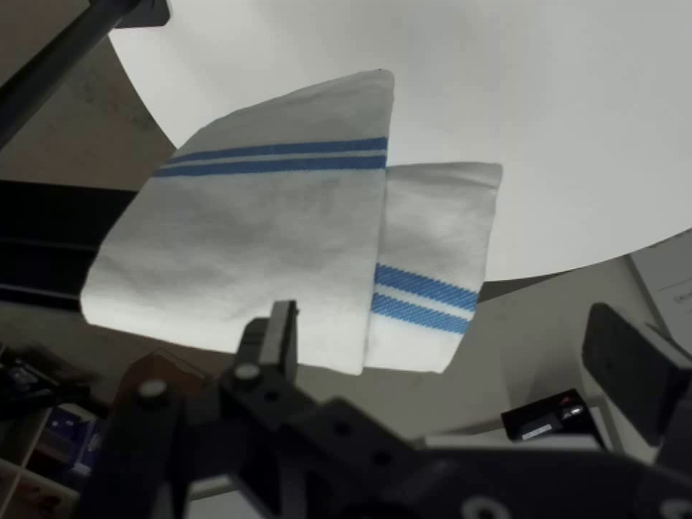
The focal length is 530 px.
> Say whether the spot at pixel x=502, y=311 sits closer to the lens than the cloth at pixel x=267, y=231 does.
No.
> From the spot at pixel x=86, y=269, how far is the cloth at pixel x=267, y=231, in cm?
The distance is about 9.6 cm.
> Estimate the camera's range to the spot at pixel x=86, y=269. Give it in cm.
It's roughly 27.4 cm from the lens.
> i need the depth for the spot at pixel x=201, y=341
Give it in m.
Roughly 0.270 m.
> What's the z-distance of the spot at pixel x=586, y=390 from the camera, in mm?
Estimated at 1295 mm.
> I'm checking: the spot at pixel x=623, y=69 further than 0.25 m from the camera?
Yes.
